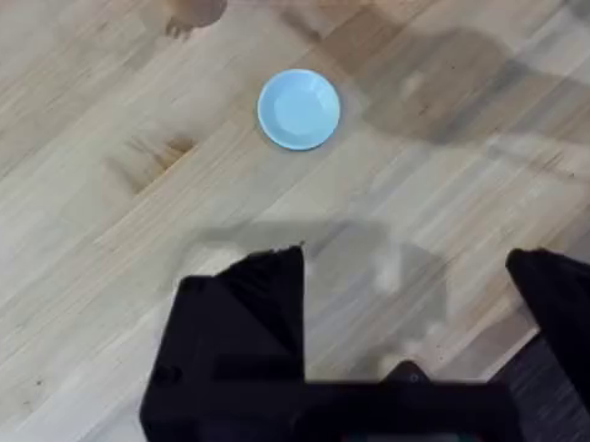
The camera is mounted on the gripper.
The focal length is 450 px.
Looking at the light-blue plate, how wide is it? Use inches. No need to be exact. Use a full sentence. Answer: The breadth of the light-blue plate is about 3 in.
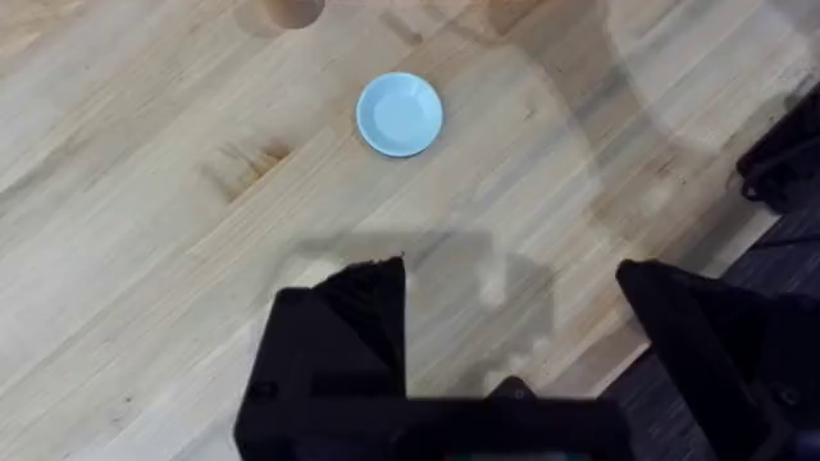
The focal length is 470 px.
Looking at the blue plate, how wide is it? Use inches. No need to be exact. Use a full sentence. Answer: The breadth of the blue plate is about 3 in.
